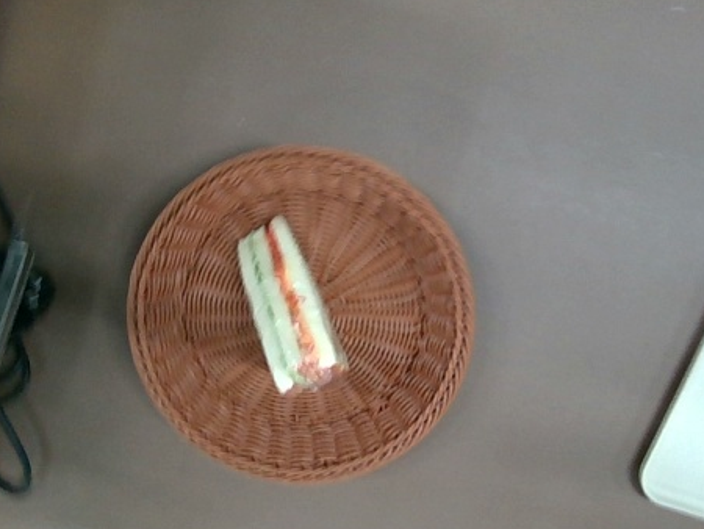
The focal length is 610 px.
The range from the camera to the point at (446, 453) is 593 mm.
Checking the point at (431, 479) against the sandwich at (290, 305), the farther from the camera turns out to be the point at (431, 479).
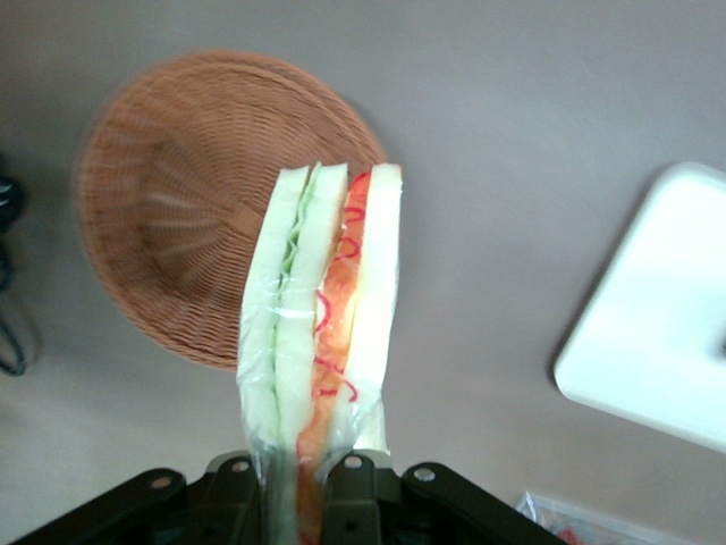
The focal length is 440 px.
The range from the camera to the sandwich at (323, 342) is 132 mm.
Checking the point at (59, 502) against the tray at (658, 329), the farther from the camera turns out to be the point at (59, 502).
